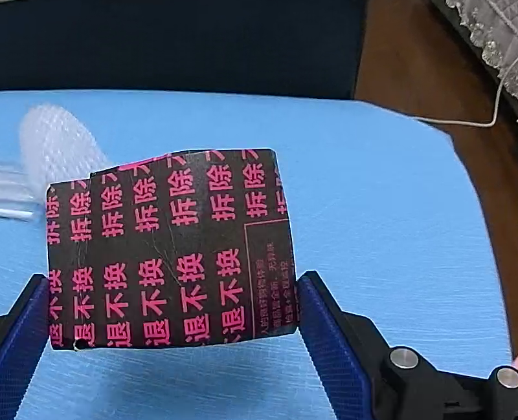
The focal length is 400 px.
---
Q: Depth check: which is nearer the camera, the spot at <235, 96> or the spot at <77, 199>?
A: spot at <77, 199>
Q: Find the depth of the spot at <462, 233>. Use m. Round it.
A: 0.24
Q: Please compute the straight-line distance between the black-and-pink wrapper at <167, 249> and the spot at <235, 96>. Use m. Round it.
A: 0.24
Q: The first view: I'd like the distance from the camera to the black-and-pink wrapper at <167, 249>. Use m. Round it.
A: 0.10
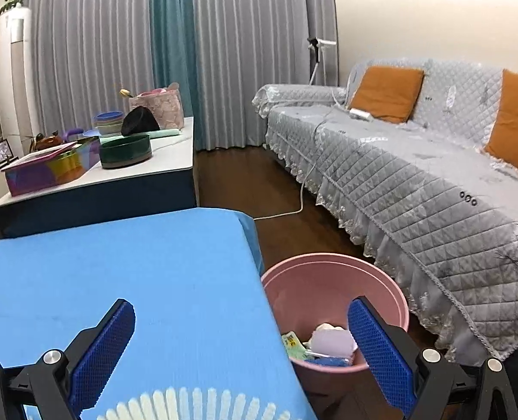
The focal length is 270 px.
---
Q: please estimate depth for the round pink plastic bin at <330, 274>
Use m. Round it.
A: 0.48
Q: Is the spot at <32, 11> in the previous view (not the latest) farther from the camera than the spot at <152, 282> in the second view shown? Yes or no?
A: no
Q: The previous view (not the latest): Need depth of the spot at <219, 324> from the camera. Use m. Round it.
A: 0.11
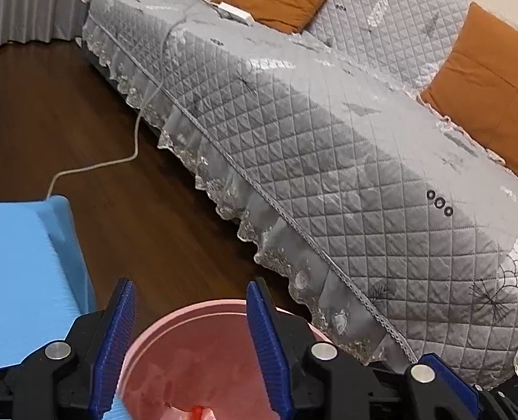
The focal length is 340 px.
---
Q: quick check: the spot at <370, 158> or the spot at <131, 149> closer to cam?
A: spot at <370, 158>
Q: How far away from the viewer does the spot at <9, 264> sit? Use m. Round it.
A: 0.24
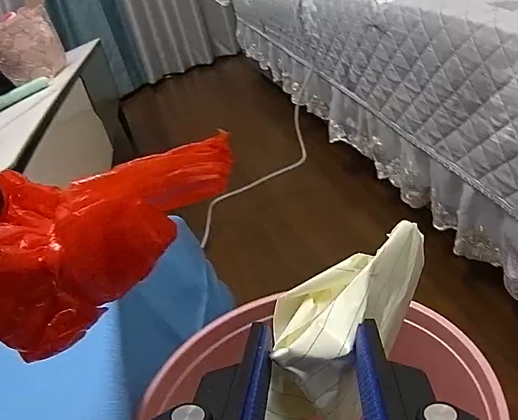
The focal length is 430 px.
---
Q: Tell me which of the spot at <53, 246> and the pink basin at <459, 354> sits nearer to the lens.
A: spot at <53, 246>
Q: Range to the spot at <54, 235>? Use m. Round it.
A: 0.14
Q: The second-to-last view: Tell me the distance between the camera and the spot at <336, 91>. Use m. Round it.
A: 0.63
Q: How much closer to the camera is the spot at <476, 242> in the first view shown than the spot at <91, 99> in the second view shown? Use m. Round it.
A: 1.65
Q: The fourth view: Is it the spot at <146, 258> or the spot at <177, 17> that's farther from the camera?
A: spot at <177, 17>
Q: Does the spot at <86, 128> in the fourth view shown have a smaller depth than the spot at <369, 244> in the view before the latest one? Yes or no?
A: no
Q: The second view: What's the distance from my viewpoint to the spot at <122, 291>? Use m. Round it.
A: 0.34
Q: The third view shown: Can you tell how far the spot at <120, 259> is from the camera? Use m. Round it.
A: 0.69
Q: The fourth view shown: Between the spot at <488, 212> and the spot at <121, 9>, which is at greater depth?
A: spot at <121, 9>
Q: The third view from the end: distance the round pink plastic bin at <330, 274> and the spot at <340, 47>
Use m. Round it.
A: 2.45
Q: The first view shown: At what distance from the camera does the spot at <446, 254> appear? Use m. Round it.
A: 0.22
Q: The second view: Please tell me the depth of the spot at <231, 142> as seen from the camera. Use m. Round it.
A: 2.40
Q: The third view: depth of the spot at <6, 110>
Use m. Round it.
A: 0.96
